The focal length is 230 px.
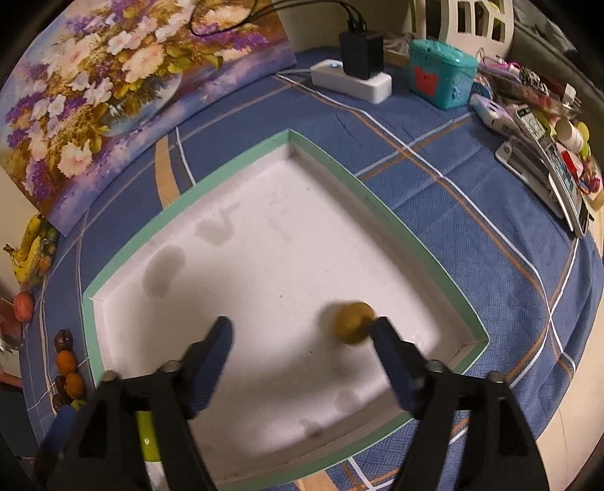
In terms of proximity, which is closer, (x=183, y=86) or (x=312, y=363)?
(x=312, y=363)

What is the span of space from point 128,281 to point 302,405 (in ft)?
0.699

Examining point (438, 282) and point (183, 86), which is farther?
point (183, 86)

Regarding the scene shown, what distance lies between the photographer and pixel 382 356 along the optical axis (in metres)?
0.086

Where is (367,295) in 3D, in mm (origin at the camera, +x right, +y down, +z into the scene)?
(45, 24, 152)

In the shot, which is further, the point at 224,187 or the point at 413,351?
the point at 224,187

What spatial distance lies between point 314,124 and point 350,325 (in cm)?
21.7

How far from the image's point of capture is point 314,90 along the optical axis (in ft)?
0.886

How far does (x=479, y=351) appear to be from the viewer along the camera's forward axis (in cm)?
9.6

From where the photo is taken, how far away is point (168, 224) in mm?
198

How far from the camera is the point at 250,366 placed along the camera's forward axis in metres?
0.148

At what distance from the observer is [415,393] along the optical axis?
57 mm

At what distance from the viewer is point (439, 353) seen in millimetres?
126

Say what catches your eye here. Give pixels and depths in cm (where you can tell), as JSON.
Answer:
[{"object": "small yellow fruit", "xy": [353, 321], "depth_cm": 13.0}, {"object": "teal box", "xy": [439, 74]}, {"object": "charger", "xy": [362, 54]}]

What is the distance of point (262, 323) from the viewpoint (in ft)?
0.521

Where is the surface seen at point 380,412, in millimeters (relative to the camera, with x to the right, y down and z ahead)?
(52, 100, 120)

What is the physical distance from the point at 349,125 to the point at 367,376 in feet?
0.783

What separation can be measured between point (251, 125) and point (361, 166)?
6.18 inches
